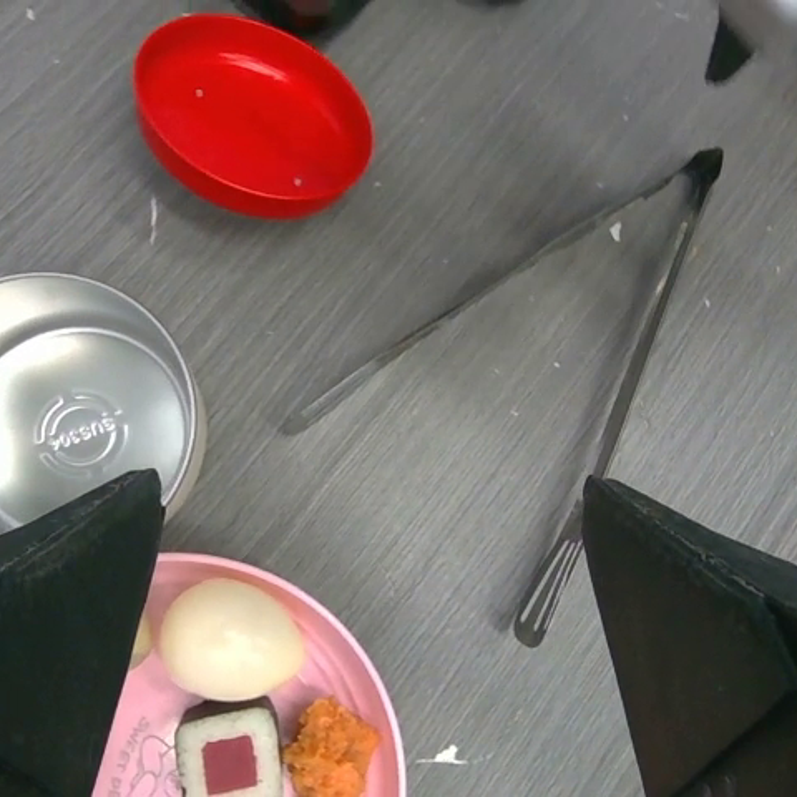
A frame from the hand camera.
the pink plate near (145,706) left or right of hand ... left
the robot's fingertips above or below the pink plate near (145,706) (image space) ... above
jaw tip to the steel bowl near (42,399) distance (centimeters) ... 23.2
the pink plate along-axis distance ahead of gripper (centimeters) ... 1.7
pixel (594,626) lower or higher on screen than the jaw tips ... lower
